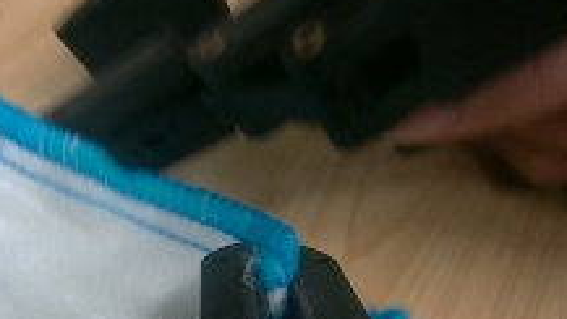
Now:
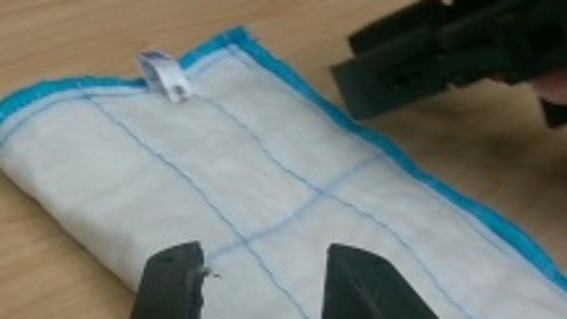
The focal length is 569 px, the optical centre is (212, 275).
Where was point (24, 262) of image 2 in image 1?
out of view
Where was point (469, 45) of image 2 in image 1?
moved
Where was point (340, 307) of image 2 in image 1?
on the gripper
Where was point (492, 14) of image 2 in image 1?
moved
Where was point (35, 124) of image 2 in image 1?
out of view
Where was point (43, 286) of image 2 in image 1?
out of view
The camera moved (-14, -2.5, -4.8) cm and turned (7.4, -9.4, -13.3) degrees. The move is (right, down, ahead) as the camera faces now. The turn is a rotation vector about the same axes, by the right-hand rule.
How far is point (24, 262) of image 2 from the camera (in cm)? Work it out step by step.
Match in image 1: out of view, so can't triangulate
Estimated depth ≈ 17.8 cm
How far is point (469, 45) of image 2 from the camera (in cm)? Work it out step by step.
Match in image 1: it moved, so can't triangulate
Estimated depth ≈ 18.6 cm
